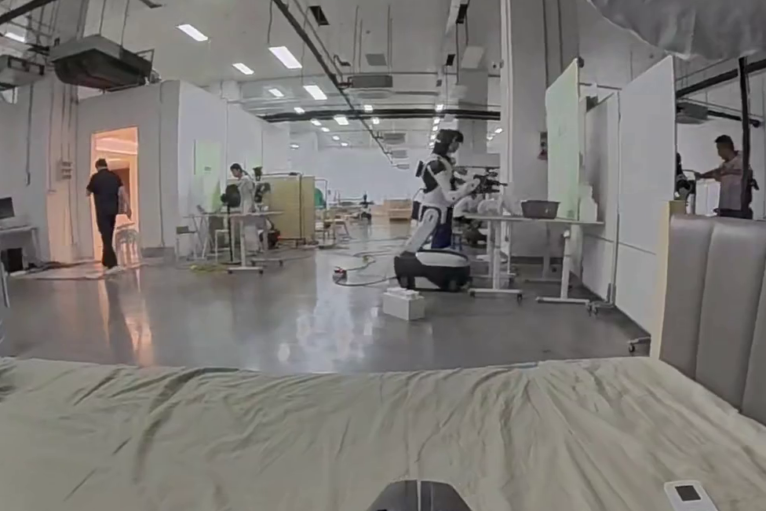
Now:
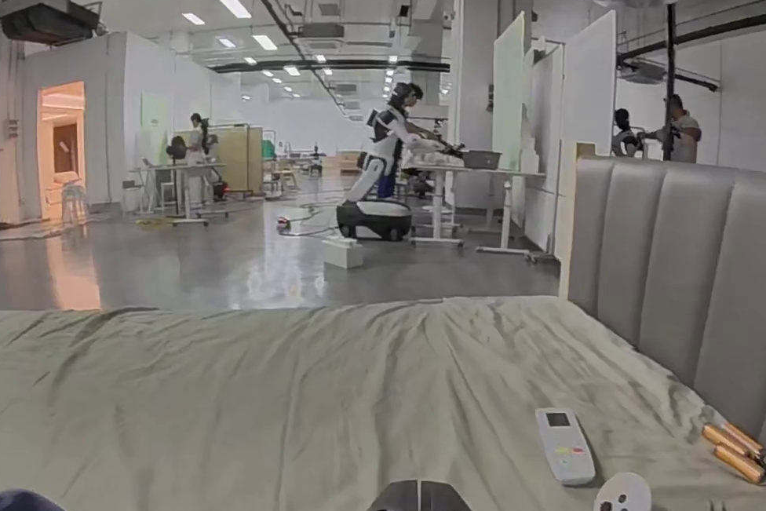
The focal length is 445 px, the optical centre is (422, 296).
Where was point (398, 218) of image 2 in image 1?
[457, 269]
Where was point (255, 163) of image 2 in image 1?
[307, 212]
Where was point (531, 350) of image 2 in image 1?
[642, 418]
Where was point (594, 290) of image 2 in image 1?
[693, 351]
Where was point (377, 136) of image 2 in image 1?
[428, 186]
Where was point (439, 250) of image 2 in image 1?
[498, 301]
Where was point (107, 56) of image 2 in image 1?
[160, 104]
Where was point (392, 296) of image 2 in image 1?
[457, 350]
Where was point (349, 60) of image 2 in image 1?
[397, 109]
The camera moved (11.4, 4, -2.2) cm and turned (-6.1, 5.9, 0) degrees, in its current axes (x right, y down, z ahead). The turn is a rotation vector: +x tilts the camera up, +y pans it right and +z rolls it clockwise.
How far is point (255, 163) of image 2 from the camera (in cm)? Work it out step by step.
In image 1: (307, 212)
Lens distortion: too large to triangulate
Depth by eye ≈ 645.0 cm
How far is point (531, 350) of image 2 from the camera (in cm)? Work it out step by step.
In image 1: (642, 418)
Lens distortion: too large to triangulate
Depth by eye ≈ 78.3 cm
